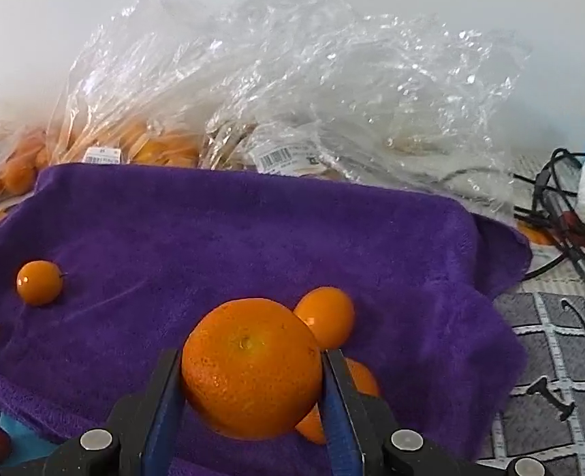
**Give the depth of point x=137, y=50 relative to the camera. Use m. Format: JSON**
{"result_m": 0.351}

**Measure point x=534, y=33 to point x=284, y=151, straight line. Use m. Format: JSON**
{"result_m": 0.287}

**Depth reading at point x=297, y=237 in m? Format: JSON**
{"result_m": 0.287}

